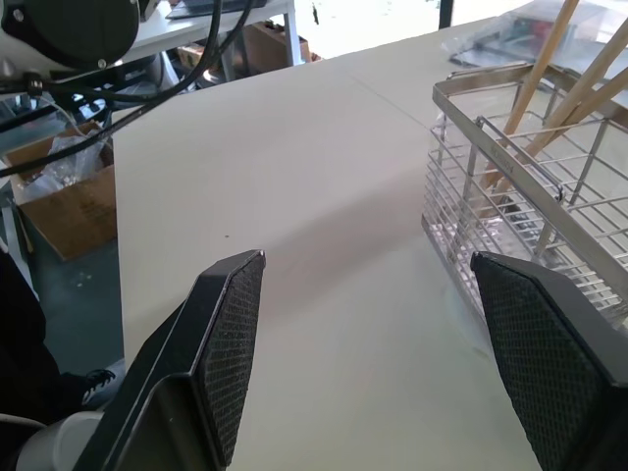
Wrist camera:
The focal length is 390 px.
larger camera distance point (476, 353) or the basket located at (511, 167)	Point (476, 353)
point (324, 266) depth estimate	34.6 cm
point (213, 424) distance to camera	6.3 cm
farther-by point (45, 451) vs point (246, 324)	27.1 cm
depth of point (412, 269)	33.5 cm
